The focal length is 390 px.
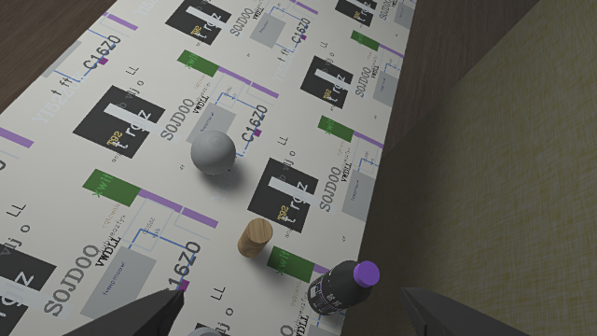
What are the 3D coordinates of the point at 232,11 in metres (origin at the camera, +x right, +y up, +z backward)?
(-0.144, 0.341, -0.843)

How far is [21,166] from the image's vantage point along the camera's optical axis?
1.818 ft

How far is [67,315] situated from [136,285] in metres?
0.085

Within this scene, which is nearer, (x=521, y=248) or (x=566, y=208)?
(x=566, y=208)

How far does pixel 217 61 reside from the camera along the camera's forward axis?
0.763 m

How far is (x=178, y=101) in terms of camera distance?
69.0 cm

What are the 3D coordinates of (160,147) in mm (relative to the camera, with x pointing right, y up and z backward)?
(-227, 33, -636)

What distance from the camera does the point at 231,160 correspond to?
2.002ft

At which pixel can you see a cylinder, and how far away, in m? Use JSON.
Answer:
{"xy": [255, 237], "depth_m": 0.538}

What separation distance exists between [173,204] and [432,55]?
2456 mm

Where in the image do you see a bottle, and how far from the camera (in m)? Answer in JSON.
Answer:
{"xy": [342, 287], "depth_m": 0.498}

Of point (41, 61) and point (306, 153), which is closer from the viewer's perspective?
point (306, 153)

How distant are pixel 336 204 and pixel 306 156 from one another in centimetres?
10.7

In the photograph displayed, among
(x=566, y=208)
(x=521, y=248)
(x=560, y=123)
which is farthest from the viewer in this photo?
(x=560, y=123)

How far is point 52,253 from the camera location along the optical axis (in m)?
0.515

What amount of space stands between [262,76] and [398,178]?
0.930m

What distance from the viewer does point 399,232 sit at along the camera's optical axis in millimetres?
1321

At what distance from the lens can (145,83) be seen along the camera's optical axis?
685mm

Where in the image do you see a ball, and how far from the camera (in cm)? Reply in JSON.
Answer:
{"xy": [213, 152], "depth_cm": 58.7}

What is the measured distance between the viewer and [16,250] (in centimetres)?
50.3
